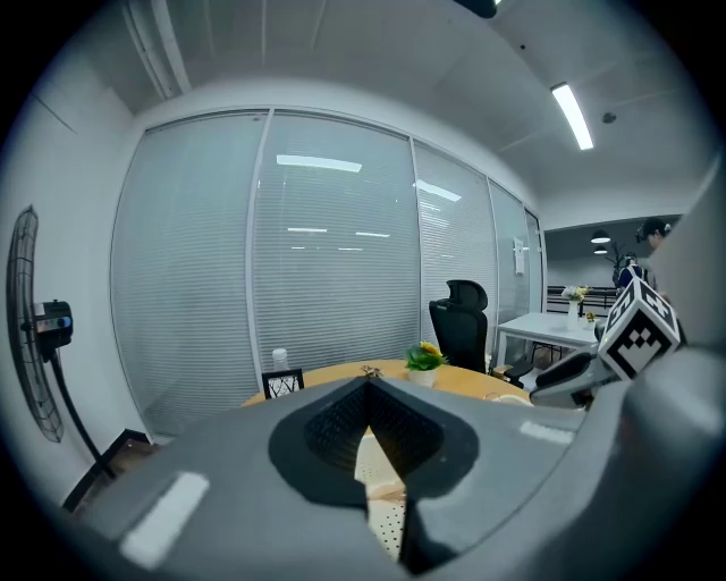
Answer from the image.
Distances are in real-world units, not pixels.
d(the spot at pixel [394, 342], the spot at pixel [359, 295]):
0.396 meters
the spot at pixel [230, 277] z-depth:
0.765 meters
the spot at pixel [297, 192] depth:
0.858 meters
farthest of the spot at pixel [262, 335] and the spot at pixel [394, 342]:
the spot at pixel [394, 342]
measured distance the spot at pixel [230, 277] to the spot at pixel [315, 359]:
0.646 meters
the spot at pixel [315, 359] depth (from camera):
0.928 meters
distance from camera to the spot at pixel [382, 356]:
1.070 meters
